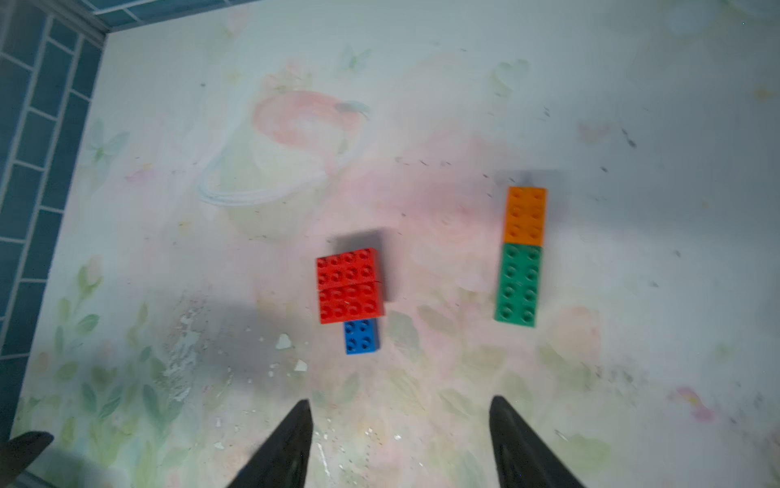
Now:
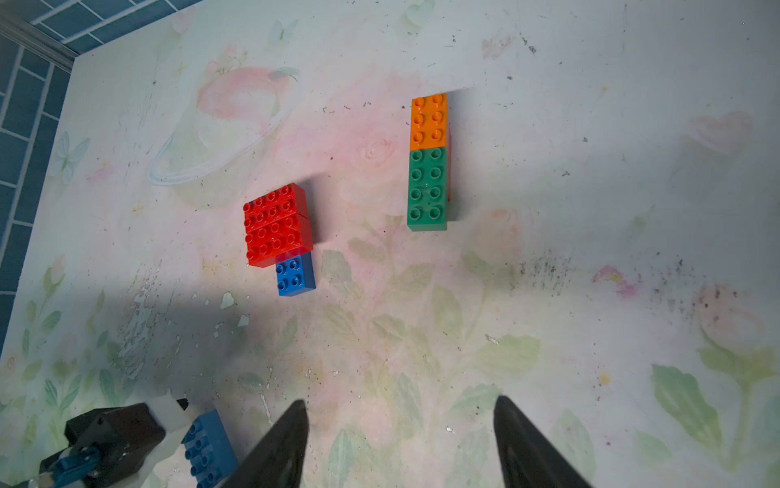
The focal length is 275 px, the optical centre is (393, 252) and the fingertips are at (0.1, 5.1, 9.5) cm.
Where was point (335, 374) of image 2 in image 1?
[396, 437]
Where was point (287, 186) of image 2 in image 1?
[363, 247]
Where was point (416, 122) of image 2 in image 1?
[512, 213]
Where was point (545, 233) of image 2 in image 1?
[626, 341]
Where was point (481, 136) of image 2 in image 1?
[567, 227]
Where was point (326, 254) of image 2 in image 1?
[393, 315]
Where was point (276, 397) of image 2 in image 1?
[334, 448]
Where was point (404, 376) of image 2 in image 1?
[469, 454]
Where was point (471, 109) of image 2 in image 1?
[560, 194]
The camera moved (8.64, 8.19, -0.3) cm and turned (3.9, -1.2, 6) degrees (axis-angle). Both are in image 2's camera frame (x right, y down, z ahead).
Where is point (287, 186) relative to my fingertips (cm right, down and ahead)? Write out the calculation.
Match in image 1: (363, 247)
Lens distortion: small
Corrected for the turn = (363, 247) rotated by (-3.9, 1.2, -6) degrees = (369, 269)
Parallax in y = 269 - 186 = 83 px
Pixels from centre = 269 - 252 = 17 px
Depth = (focal length × move down - pixels from centre × move ahead) / parallax = (275 × 8.19 - 17 × (-0.3)) / 83 = (2252.25 - (-5.1)) / 83 = 2257.35 / 83 = 27.2 cm
Right of the camera ≈ -10.6 cm
Down from the camera ≈ -6.1 cm
Offset = (right, down, depth) - fingertips = (-10.6, -6.1, 27.2) - (0.1, 5.1, 9.5) = (-10.7, -11.2, 17.7) cm
Would the fingertips close on that exact spot? no
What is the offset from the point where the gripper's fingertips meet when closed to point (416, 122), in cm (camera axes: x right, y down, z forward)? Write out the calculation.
Match in image 1: (512, 213)
Lens distortion: small
Corrected for the turn = (512, 213) rotated by (-3.9, 1.2, -6) degrees = (514, 219)
Parallax in x = 514 - 416 = 98 px
Pixels from centre = 514 - 393 = 121 px
Depth = (focal length × move right - pixels from centre × move ahead) / parallax = (275 × 8.64 - 121 × (-0.3)) / 98 = (2376 - (-36.3)) / 98 = 2412.3 / 98 = 24.6 cm
Right of the camera ≈ 2.1 cm
Down from the camera ≈ -10.9 cm
Offset = (right, down, depth) - fingertips = (2.1, -10.9, 24.6) - (0.1, 5.1, 9.5) = (2.0, -16.0, 15.1) cm
Would the fingertips close on that exact spot? no
